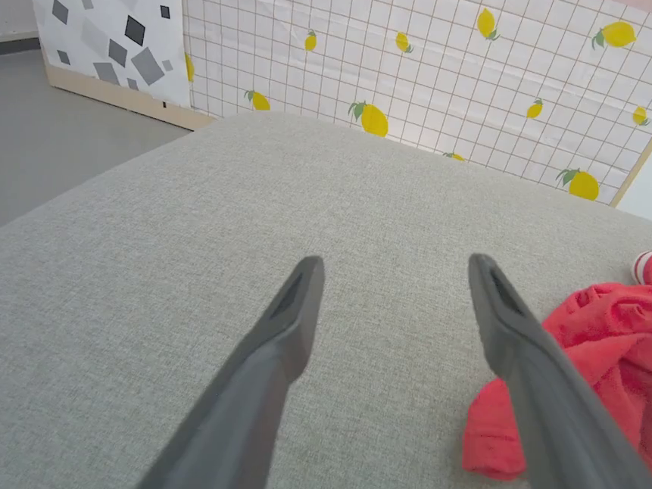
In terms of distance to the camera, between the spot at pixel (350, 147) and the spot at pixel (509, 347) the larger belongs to the spot at pixel (350, 147).
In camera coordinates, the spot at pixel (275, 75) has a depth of 102.2 cm.
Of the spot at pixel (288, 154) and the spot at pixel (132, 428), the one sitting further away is the spot at pixel (288, 154).
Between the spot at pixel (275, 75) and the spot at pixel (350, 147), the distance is 69.0 cm.
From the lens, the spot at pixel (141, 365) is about 21.1 cm away.
